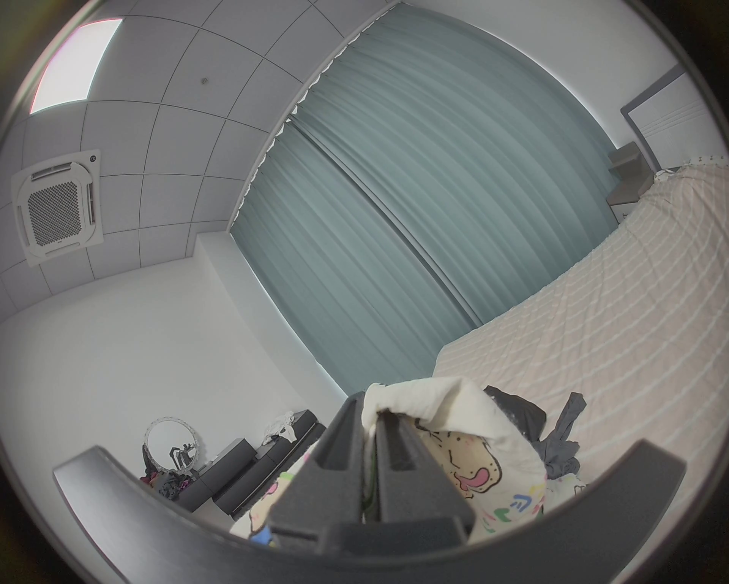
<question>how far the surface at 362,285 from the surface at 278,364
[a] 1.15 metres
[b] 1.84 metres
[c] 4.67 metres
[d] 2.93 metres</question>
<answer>a</answer>
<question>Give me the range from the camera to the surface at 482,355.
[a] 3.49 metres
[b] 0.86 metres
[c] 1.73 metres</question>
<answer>b</answer>
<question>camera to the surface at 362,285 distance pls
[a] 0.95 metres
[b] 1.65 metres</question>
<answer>b</answer>
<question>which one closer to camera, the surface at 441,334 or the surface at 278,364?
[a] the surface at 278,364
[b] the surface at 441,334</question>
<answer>b</answer>
